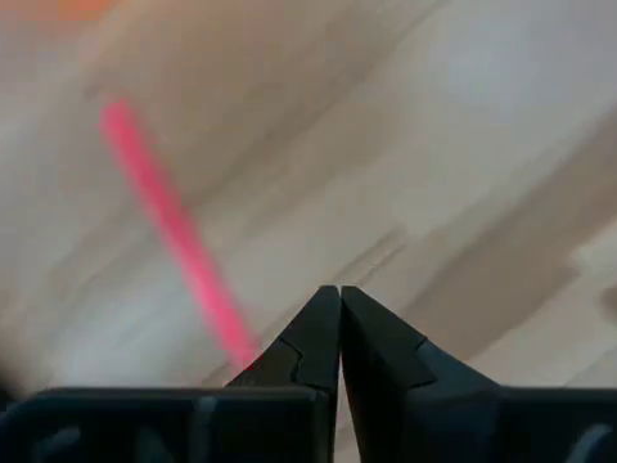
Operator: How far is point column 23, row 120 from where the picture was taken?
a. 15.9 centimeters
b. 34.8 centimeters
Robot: a
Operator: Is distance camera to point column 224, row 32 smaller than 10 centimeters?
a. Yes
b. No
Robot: b
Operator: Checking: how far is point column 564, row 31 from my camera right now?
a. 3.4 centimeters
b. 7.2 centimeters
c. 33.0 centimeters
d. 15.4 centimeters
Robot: d
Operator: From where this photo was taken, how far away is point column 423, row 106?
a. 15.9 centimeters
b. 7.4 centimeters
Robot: a
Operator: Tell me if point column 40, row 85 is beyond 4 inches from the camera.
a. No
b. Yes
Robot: b
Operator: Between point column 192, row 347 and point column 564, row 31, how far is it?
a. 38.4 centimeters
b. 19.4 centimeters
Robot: b
